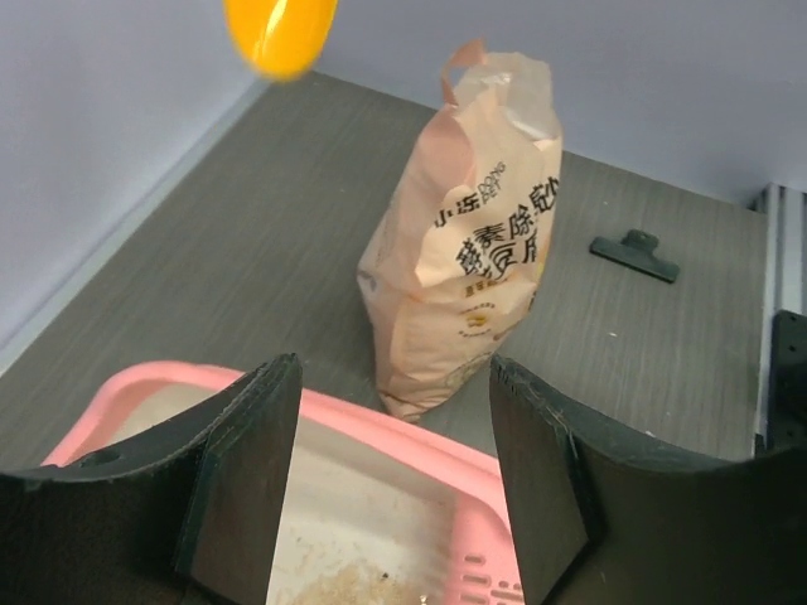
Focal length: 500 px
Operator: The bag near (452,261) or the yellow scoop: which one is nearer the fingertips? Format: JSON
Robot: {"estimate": "bag"}
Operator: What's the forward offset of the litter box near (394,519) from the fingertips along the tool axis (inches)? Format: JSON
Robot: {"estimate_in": 1.9}
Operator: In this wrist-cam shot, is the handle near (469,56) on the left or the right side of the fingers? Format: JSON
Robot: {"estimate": "right"}
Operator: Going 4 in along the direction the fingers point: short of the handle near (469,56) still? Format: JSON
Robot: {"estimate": true}
